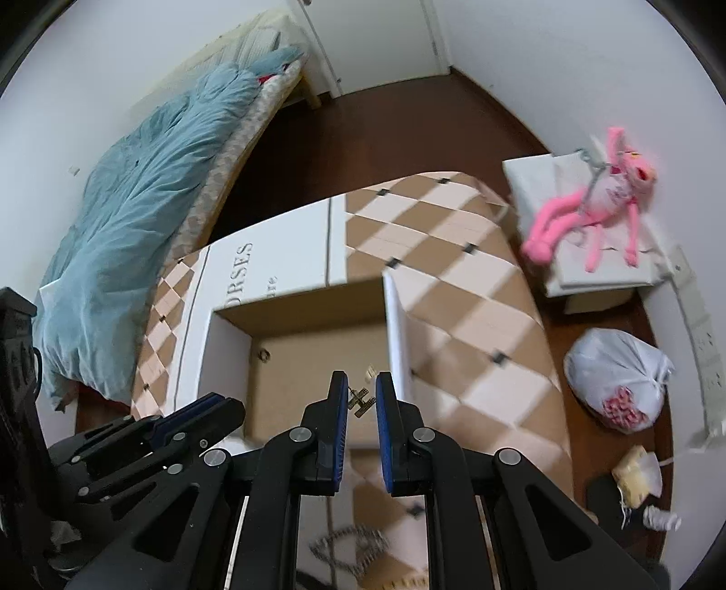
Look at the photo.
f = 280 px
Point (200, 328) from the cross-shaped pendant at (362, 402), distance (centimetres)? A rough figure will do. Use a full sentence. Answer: Point (200, 328) and the cross-shaped pendant at (362, 402) sit about 25 cm from each other.
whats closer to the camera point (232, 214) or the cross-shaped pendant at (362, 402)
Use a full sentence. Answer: Between point (232, 214) and the cross-shaped pendant at (362, 402), the one that comes first in depth is the cross-shaped pendant at (362, 402).
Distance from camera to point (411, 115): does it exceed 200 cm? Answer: No.
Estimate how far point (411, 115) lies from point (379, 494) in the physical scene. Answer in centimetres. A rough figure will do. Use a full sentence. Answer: From point (379, 494) to point (411, 115) it is 165 cm.
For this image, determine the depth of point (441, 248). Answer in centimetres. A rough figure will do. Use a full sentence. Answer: Judging by eye, point (441, 248) is 28 cm from the camera.
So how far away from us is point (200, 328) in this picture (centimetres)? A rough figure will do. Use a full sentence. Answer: The picture puts point (200, 328) at a depth of 34 cm.
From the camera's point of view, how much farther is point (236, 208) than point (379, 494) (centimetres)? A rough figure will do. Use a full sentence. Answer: Relative to point (379, 494), point (236, 208) is further back by 109 cm.
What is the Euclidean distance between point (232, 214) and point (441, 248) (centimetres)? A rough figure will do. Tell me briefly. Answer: Straight-line distance, point (232, 214) to point (441, 248): 130 cm.
